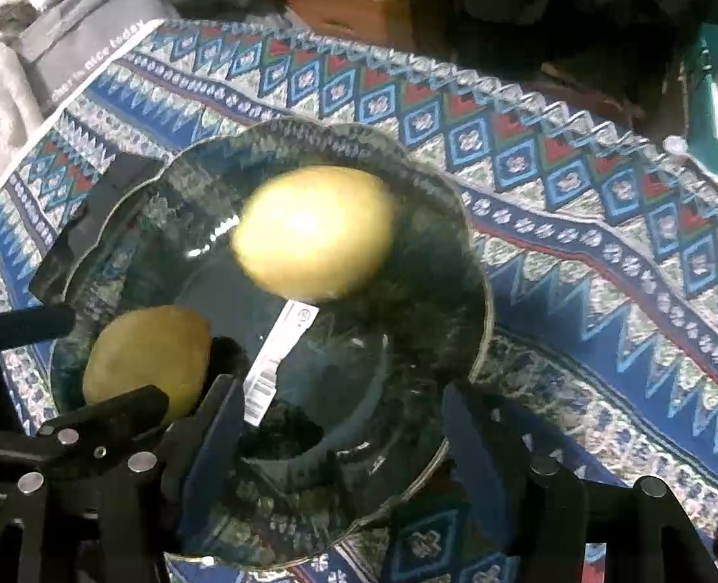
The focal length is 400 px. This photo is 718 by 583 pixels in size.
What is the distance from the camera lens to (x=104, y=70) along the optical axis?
14.21 inches

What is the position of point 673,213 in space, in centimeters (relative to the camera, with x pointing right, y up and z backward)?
(18.7, 4.4, -18.0)

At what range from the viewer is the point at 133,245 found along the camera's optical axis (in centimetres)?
26.9

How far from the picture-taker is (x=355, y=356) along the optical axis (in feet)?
0.668

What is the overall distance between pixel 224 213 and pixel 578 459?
0.257 metres

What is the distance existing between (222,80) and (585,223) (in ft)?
1.026

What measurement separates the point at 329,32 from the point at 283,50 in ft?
1.803

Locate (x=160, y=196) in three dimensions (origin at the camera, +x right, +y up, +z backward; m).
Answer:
(-0.145, 0.070, -0.263)

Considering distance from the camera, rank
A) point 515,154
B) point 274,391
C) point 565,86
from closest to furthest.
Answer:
point 274,391, point 515,154, point 565,86

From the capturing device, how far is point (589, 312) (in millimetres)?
169

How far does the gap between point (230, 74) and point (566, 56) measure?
59.1 cm

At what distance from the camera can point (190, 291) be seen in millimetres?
245

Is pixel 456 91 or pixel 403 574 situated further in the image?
pixel 456 91

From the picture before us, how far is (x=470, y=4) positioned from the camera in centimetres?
35.9

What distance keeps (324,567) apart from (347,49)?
35.0cm

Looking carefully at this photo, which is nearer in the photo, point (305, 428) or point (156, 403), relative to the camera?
point (156, 403)

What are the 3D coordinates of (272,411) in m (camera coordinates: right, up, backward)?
(-0.045, -0.063, -0.201)

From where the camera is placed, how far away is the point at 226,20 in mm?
614

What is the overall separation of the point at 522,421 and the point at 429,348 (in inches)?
2.24

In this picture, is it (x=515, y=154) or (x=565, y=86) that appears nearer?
(x=515, y=154)

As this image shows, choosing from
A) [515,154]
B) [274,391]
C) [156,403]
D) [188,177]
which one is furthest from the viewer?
[188,177]

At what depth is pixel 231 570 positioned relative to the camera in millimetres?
162

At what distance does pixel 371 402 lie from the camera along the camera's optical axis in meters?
0.191
